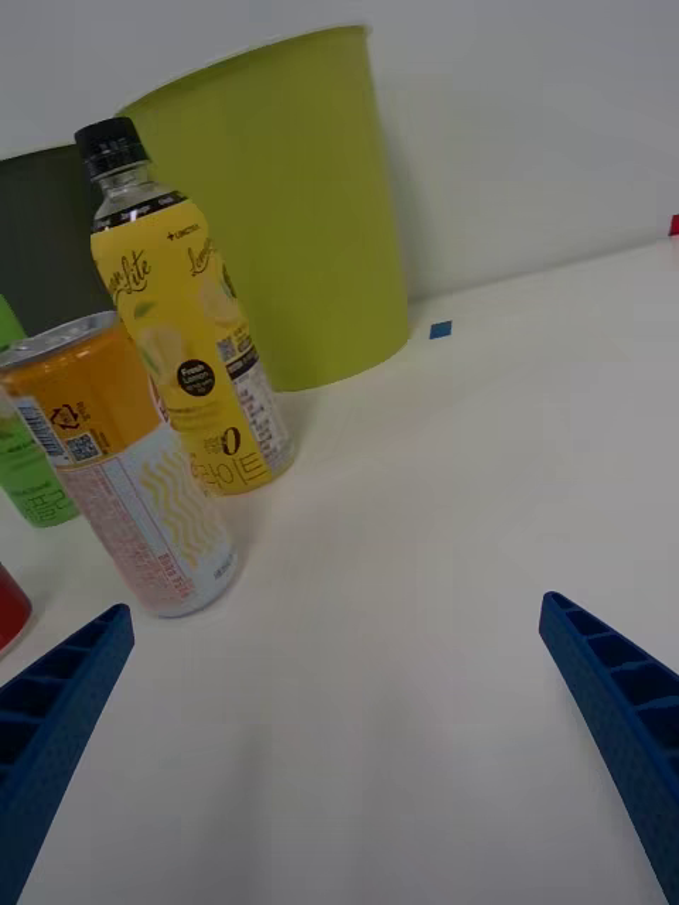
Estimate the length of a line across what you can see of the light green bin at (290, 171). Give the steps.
True span ≈ 22.8 cm
Edge pixels: (238, 55), (370, 365)
Span in the image = sqrt((370 - 238)^2 + (365 - 55)^2) = 337 px
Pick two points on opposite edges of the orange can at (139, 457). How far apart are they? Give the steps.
True span ≈ 4.8 cm
Edge pixels: (73, 497), (176, 436)
Span in the image = sqrt((176 - 73)^2 + (497 - 436)^2) = 120 px
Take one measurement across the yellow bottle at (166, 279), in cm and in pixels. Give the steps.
True span ≈ 20.4 cm
Edge pixels: (102, 122), (251, 487)
Span in the image = sqrt((251 - 102)^2 + (487 - 122)^2) = 394 px
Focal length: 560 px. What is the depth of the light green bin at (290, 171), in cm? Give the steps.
Distance = focal length * true span / span in the image = 560 * 22.8 / 337 = 37.9 cm
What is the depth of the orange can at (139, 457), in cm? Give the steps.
Distance = focal length * true span / span in the image = 560 * 4.8 / 120 = 22.4 cm
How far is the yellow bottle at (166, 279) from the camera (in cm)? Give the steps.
Distance = focal length * true span / span in the image = 560 * 20.4 / 394 = 29.0 cm
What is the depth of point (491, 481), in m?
0.28
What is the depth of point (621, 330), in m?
0.39
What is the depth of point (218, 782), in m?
0.18
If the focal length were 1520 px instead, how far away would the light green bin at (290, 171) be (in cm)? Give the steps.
Distance = focal length * true span / span in the image = 1520 * 22.8 / 337 = 102.8 cm
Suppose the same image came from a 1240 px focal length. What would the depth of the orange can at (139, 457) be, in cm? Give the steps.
Distance = focal length * true span / span in the image = 1240 * 4.8 / 120 = 49.6 cm
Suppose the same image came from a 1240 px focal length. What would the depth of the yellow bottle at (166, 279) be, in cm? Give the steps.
Distance = focal length * true span / span in the image = 1240 * 20.4 / 394 = 64.2 cm
